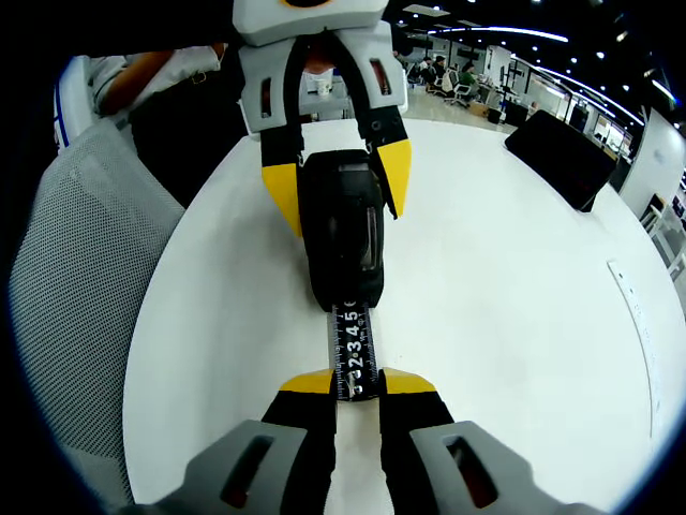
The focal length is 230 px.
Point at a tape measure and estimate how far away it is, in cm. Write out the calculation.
Location: (354, 343)
Opposite edges: (334, 352), (373, 350)
Size in pixels = sqrt((373 - 334)^2 + (352 - 350)^2) = 39 px
True size ≈ 2.2 cm
Distance = focal length * true size / size in pixels = 230 * 2.2 / 39 = 13.0 cm
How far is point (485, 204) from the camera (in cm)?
22.5
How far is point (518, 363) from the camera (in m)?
0.117
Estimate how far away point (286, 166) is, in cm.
11.5
